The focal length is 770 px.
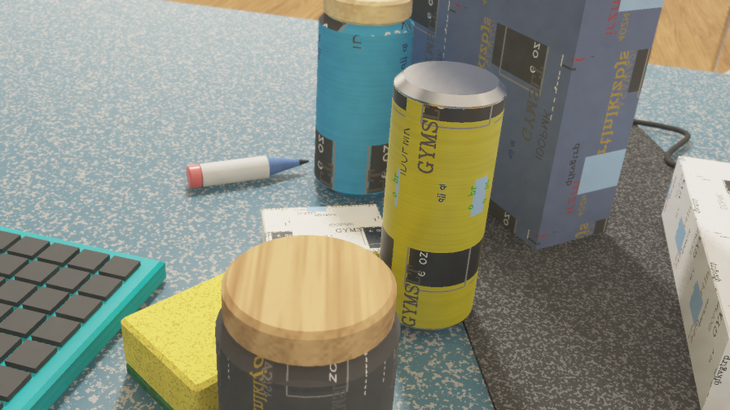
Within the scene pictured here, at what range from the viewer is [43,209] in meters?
0.496

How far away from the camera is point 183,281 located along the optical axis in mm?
437

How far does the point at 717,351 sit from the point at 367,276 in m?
0.186

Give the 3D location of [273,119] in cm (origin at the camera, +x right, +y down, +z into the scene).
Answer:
(-7.7, -7.2, 64.2)

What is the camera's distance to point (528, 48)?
45.1cm

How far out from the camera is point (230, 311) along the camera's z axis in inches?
10.23

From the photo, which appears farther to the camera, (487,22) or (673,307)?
(487,22)

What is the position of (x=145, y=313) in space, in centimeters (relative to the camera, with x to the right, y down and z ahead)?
(-10.3, 5.1, 35.8)

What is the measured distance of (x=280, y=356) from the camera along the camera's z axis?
253mm

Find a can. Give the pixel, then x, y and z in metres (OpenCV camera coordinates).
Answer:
(439, 188), at (0.035, -0.008, 0.359)

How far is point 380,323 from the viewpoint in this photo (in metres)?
0.261

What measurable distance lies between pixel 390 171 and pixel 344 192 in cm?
15.4

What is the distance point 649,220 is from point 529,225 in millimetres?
101

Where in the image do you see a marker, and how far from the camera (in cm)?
(237, 170), 53.3 cm

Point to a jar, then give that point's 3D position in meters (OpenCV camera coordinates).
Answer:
[358, 90], at (-0.004, -0.073, 0.488)

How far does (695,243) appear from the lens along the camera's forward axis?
0.428 meters

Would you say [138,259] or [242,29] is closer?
[138,259]

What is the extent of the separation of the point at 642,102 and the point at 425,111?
0.452 metres

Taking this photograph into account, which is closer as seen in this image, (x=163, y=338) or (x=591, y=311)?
(x=163, y=338)

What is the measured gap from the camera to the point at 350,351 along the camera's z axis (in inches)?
10.08
